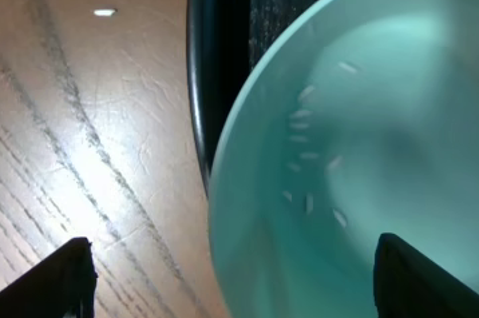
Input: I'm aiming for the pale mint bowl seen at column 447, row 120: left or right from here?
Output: right
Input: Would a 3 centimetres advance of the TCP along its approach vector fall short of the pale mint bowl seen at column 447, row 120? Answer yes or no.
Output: yes
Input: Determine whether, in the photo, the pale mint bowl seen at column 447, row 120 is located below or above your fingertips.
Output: above
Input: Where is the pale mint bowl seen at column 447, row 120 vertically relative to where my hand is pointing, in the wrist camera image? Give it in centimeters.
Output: up 1.3 centimetres
